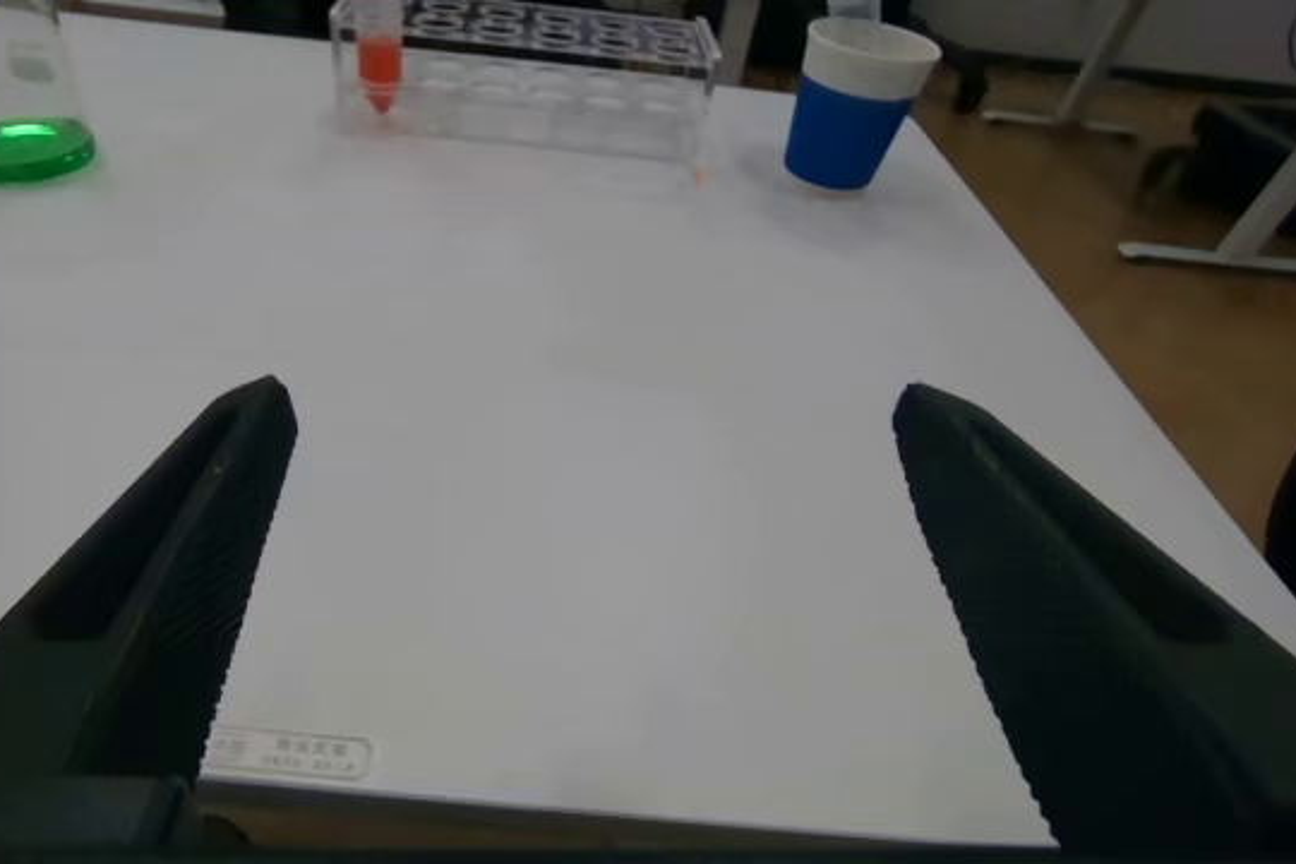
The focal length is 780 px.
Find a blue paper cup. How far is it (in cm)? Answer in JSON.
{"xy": [870, 61], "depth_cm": 43.6}
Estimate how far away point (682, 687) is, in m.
0.245
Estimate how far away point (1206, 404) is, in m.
1.597
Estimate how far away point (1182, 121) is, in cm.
285.6
